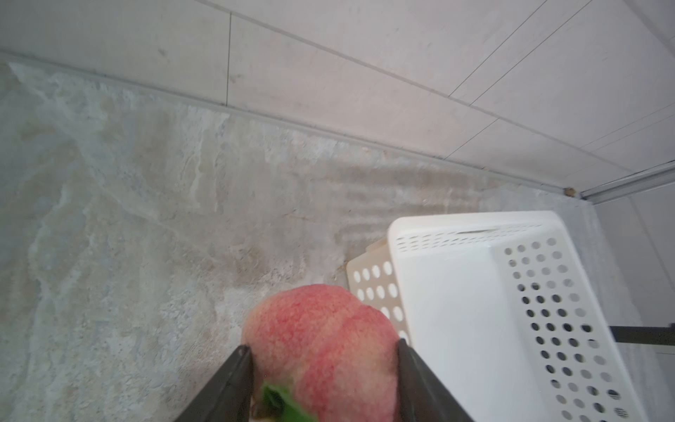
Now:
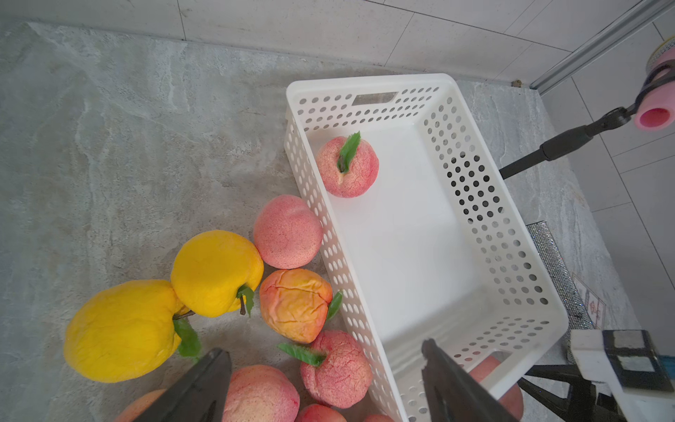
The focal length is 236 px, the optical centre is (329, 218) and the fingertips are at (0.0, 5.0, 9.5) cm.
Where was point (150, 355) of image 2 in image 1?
out of view
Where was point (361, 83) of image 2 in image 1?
[471, 223]
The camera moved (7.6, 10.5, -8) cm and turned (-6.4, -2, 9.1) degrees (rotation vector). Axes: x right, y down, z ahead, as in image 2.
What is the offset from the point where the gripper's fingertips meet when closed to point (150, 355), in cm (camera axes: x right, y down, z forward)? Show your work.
In image 1: out of view, so can't triangulate
Depth by eye ≈ 16.4 cm
Right of the camera ≈ -12.5 cm
Down from the camera ≈ 8.9 cm
From the fingertips = (right, down, depth) - fingertips = (-12.5, 8.9, 16.4) - (0.0, 5.0, 9.5) = (-12.5, 3.9, 6.9) cm
Is that point where the fingertips would close? no
